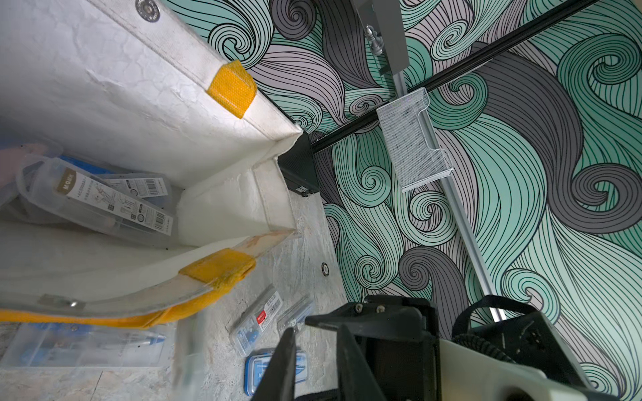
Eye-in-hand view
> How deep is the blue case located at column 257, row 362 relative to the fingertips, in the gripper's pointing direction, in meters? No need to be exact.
0.16
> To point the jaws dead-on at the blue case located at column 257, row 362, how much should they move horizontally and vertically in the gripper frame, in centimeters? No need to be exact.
10 to the left, 29 down
